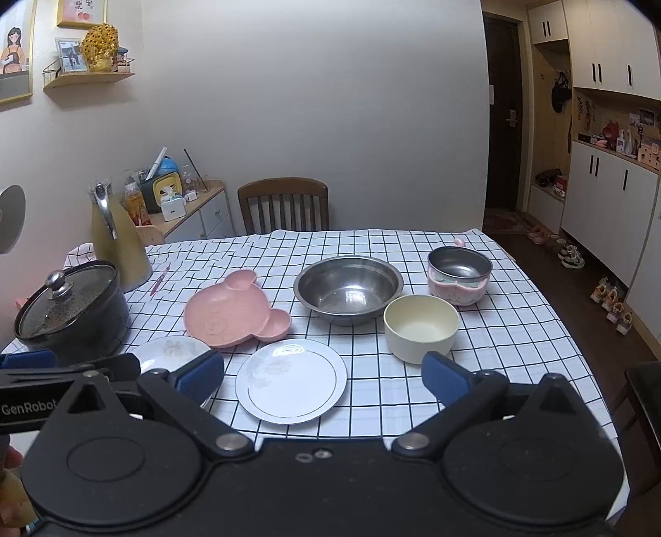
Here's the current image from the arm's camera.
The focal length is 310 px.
Looking at this photo, what's the depth of the small white plate at (291, 380) (mm)? Leave out the unit. -> 416
Need depth of the cream bowl at (419, 329) from the camera. (Unit: mm) Leave out the unit. -> 481
From where the camera stands, is the large plate at (170, 351) or the pink bear-shaped plate at (231, 308) closer? -> large plate
From the camera's point of view, how much farther is the yellow jug at (118, 244) than the spot at (247, 409) (mm)? Leave out the unit. -> 248
